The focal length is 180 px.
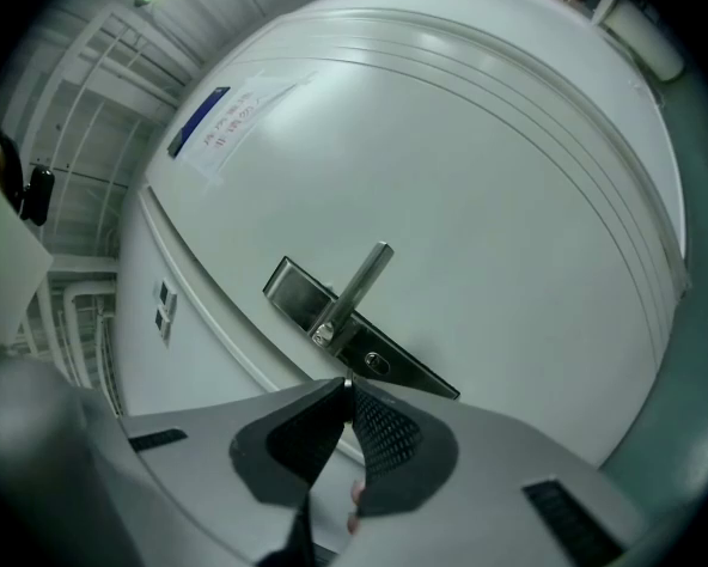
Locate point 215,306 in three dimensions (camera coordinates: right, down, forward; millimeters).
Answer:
(-287, 47, 321)

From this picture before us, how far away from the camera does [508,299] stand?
20.6cm

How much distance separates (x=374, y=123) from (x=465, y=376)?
41.5cm

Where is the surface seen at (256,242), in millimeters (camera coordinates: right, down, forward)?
(-164, -70, 281)

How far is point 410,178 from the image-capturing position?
0.23 metres

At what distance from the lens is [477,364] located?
211 mm

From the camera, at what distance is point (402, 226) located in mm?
236

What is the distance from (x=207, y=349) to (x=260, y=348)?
0.20m

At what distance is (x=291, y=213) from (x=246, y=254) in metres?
0.10

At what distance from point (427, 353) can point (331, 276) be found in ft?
0.56

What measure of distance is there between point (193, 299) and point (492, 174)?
2.046 ft

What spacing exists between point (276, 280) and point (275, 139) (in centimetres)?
27.6

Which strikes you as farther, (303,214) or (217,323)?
(217,323)

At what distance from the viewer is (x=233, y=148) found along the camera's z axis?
302 mm

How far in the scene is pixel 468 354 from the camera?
0.703 ft

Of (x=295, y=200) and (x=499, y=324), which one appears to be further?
(x=295, y=200)

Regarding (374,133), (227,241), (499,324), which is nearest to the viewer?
(499,324)

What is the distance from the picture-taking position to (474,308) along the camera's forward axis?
21.5 centimetres

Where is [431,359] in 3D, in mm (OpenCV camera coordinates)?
(105, 103, 224)

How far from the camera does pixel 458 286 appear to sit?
220 millimetres

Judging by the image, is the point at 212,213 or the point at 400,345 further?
the point at 212,213

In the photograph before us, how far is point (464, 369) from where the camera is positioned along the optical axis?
0.704 ft

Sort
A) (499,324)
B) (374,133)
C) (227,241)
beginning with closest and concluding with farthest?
(499,324)
(374,133)
(227,241)
